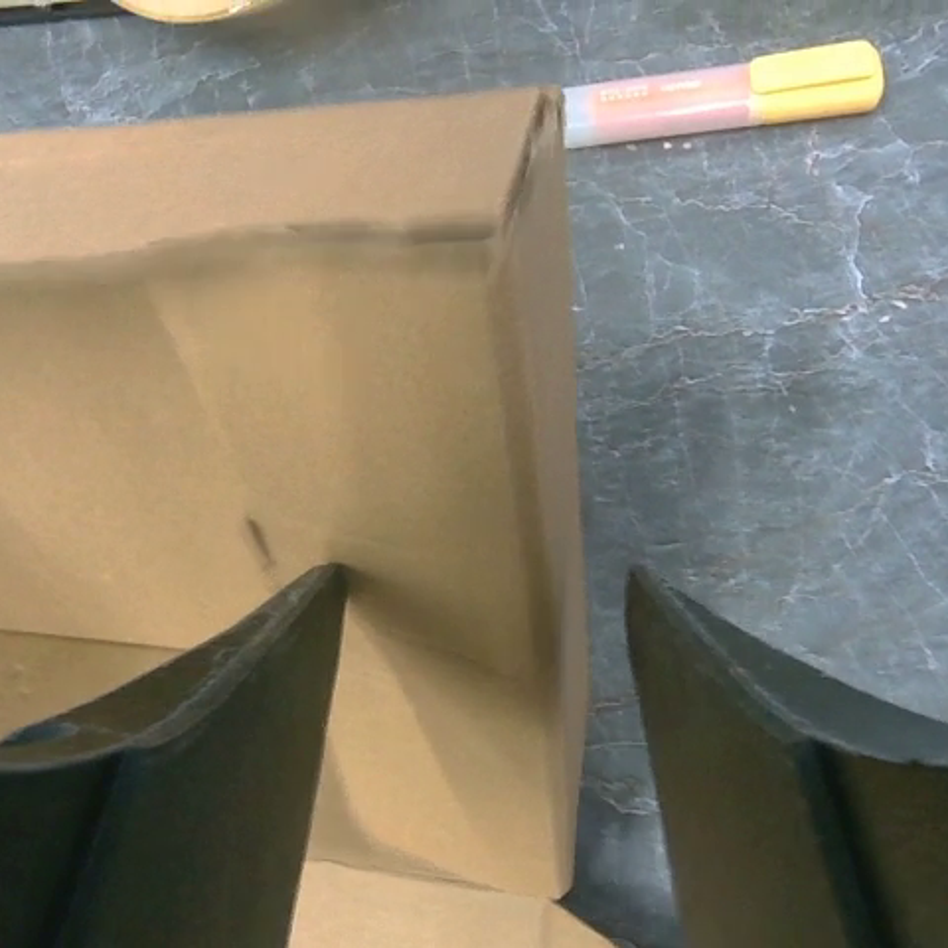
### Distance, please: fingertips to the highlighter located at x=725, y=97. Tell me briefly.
Distance from the claw tips to the highlighter located at x=725, y=97 is estimated at 8.5in.

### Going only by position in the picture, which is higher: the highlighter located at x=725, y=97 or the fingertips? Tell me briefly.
In the picture, the highlighter located at x=725, y=97 appears higher than the fingertips.

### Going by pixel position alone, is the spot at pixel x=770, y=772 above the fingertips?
No.

